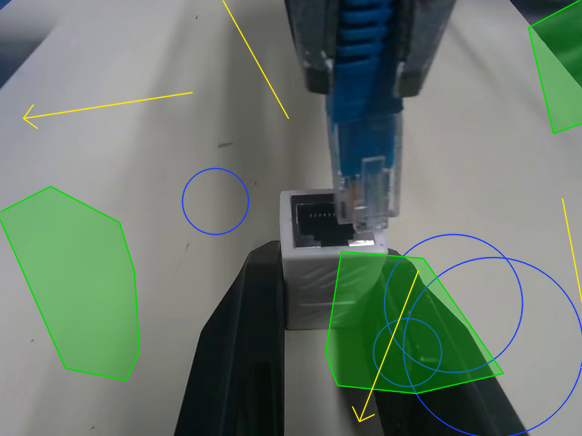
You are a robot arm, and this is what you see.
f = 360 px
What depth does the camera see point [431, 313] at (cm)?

About 6.5 centimeters.

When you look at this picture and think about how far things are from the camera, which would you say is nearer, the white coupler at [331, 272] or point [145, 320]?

The white coupler at [331, 272].

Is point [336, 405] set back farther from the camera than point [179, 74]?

No.

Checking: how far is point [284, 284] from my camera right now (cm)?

About 7.6 centimeters.

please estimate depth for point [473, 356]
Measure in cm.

About 6.0 centimeters.

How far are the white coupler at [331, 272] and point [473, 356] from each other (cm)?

About 2.8 centimeters.

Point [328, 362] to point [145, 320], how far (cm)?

About 4.8 centimeters.

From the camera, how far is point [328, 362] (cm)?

About 8.5 centimeters.

